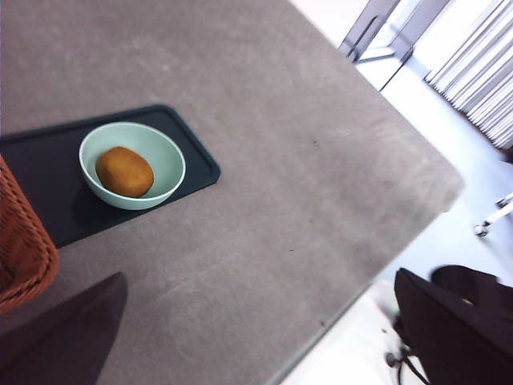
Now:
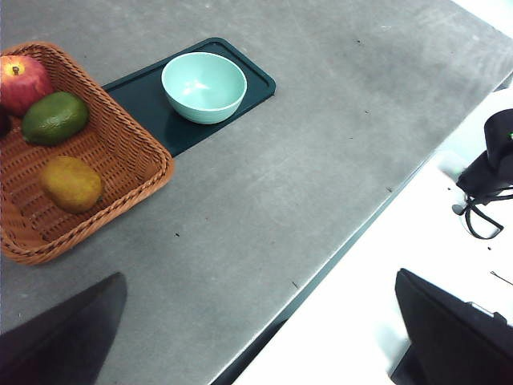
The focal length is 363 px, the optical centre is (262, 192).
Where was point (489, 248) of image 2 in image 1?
out of view
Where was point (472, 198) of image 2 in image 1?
[407, 347]
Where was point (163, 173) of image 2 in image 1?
[38, 280]
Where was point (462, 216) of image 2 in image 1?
[394, 369]
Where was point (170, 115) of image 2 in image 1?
[82, 187]
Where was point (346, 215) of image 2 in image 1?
[269, 352]
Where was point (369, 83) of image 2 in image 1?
[319, 189]
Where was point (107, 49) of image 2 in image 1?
[28, 90]
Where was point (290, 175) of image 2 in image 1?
[213, 288]
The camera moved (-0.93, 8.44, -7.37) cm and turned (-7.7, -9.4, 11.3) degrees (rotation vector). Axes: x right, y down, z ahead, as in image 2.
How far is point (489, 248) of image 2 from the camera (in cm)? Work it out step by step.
Match in image 1: out of view, so can't triangulate
Depth ≈ 52.1 cm
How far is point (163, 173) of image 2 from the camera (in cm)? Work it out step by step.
Match in image 1: (38, 280)
Lens distortion: small
Without the rotation = (38, 280) rotated by (7.7, 9.4, -11.3) degrees = (132, 257)
Disparity in y = 257 − 173 = 84 px
Pixels from centre = 257 − 192 = 65 px
Depth = (focal length × move down − pixels from centre × move ahead) ÷ disparity = (363 × 8.44 − 65 × (-7.37)) ÷ 84 = (3063.72 − (-479.05)) ÷ 84 = 3542.77 ÷ 84 = 42.2 cm
